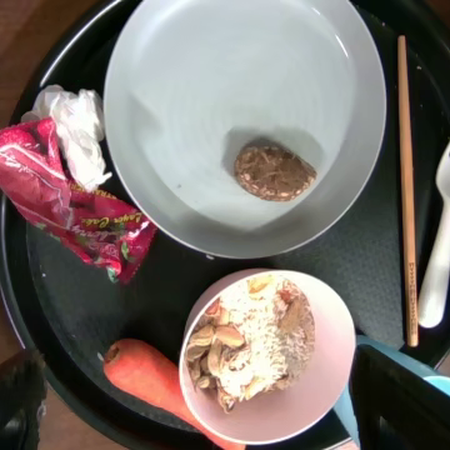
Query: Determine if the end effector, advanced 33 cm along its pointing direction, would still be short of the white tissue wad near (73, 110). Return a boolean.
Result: false
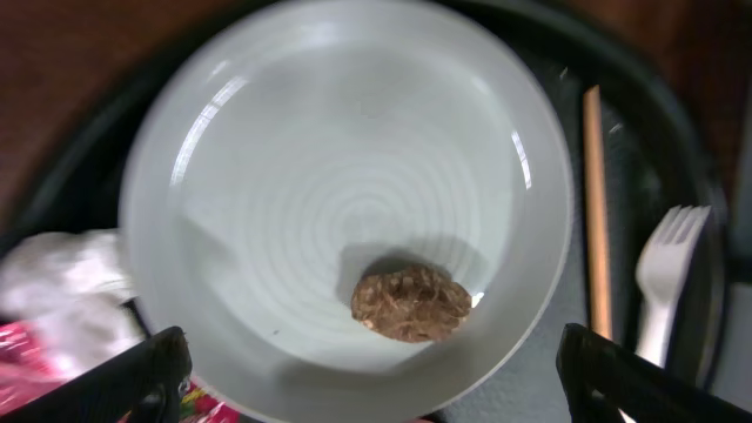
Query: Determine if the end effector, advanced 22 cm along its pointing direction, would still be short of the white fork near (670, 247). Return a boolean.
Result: false
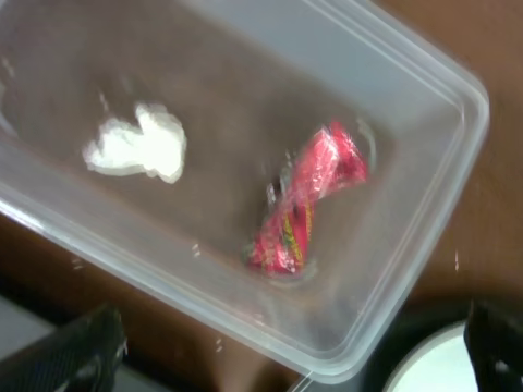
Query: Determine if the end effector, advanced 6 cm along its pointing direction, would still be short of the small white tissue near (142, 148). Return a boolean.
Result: true
